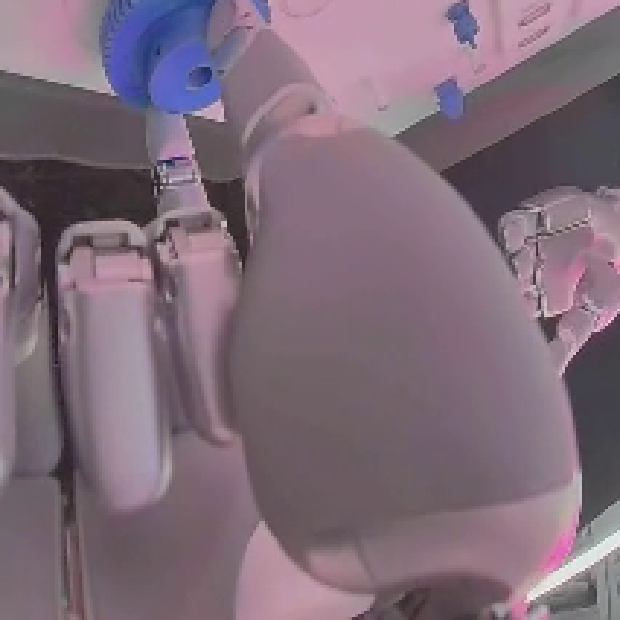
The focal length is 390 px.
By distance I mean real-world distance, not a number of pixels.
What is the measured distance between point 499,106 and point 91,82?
1.435 ft

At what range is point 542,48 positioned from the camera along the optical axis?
0.894 ft

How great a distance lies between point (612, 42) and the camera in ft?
1.06

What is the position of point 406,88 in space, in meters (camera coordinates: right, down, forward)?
(0.075, -0.130, 0.269)

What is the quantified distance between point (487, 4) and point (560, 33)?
135mm

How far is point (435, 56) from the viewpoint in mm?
231

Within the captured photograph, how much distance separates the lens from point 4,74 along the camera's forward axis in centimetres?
11.4

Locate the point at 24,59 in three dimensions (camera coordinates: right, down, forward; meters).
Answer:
(-0.108, -0.069, 0.108)

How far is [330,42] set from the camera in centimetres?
17.5

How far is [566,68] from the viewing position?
0.36 metres

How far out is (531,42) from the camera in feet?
0.79

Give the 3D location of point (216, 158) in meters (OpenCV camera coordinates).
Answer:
(-0.066, -0.085, 0.264)

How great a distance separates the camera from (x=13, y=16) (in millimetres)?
88

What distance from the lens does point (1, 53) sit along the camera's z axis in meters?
0.10
